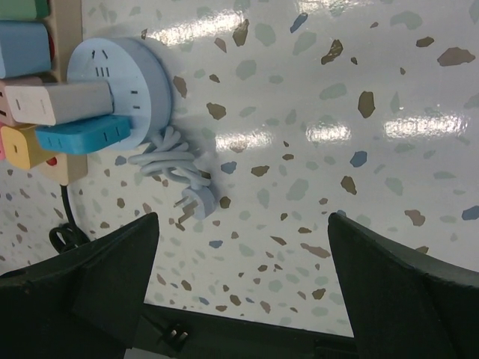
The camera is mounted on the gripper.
If the light blue round power strip and the yellow plug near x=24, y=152 exchange spots in this image, where does the yellow plug sit relative to the light blue round power strip, left or right? right
If you removed whichever of the yellow plug or the light blue round power strip is further left in the image, which would remain? the light blue round power strip
To put the blue block near x=85, y=136 dead centre, is aiming the camera a bit more to the right the correct fix? no
